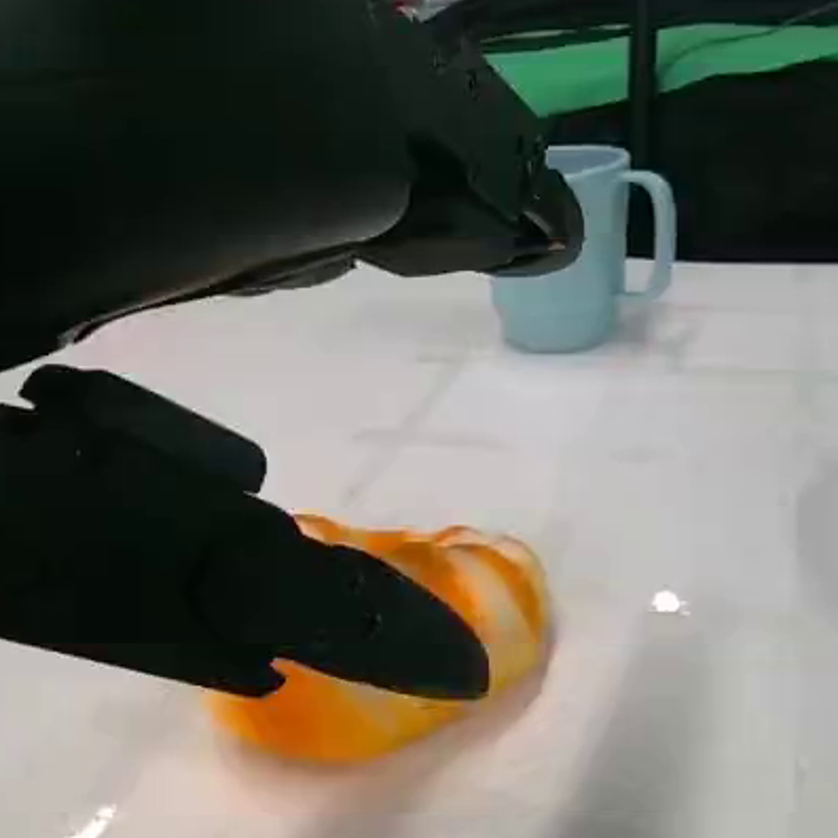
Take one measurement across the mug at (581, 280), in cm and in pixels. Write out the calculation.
Physical size: about 10.1 cm
Endpoints: (551, 353), (629, 168)
Size in pixels = sqrt((629 - 551)^2 + (353 - 168)^2) = 201 px
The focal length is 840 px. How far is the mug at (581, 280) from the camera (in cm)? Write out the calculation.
Depth = focal length * physical size / size in pixels = 840 * 10.1 / 201 = 42.2 cm
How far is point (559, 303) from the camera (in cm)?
43.2
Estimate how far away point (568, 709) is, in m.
0.236
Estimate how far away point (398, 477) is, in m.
0.359
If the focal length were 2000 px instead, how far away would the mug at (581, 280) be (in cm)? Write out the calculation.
Depth = focal length * physical size / size in pixels = 2000 * 10.1 / 201 = 100.5 cm
